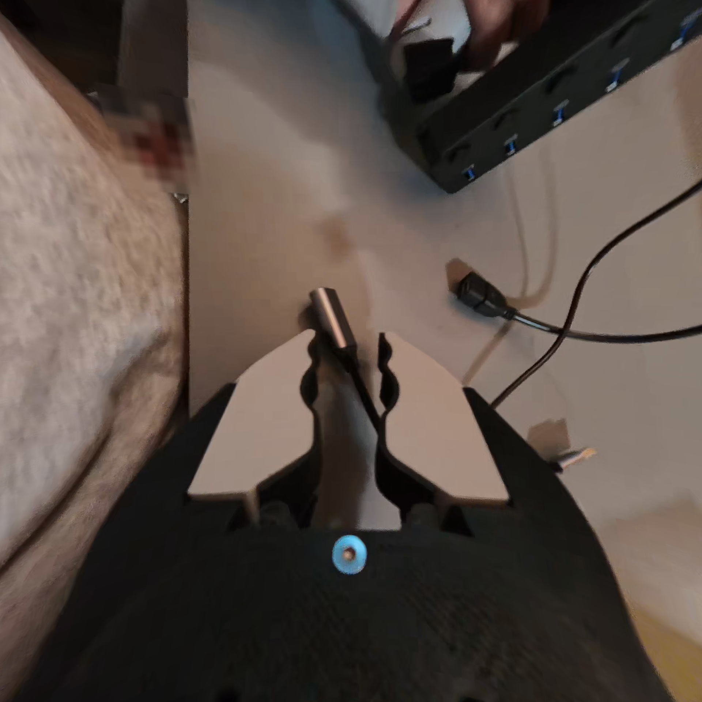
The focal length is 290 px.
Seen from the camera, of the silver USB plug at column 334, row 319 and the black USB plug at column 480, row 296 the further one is the black USB plug.
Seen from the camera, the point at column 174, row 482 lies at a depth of 6.5 centimetres.
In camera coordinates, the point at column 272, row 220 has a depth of 14.8 centimetres.
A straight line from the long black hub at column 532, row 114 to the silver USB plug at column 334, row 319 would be 13.3 centimetres long.
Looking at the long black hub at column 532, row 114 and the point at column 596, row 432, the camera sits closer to the long black hub at column 532, row 114.
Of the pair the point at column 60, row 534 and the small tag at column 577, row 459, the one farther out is the small tag at column 577, row 459.
